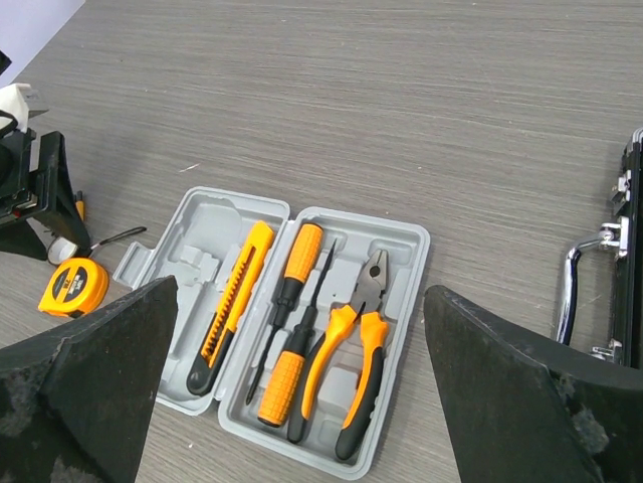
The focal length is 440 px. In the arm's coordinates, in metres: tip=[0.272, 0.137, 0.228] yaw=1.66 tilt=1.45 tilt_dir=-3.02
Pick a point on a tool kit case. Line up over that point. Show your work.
Tool kit case: pixel (220, 215)
Where the gripper would land: (371, 406)
Offset right in the picture ≈ -0.143 m
Offset up in the picture ≈ 0.196 m
Picture right, in the arm's axes = (cos(yaw), sin(yaw)) = (cos(1.66), sin(1.66)) = (-0.089, 0.996)
Picture up, in the arm's axes = (-sin(yaw), cos(yaw)) = (-0.996, -0.089)
Move = offset right * picture right + offset up * picture up = -0.143 * (-0.089, 0.996) + 0.196 * (-0.996, -0.089) = (-0.182, -0.160) m
Goal = tip + move = (0.272, 0.137) + (-0.182, -0.160) = (0.090, -0.023) m
Distance to move = sqrt((-0.182)^2 + (-0.160)^2) = 0.242 m
Lined up to begin with (within 0.02 m)? 0.242 >= 0.02, so no
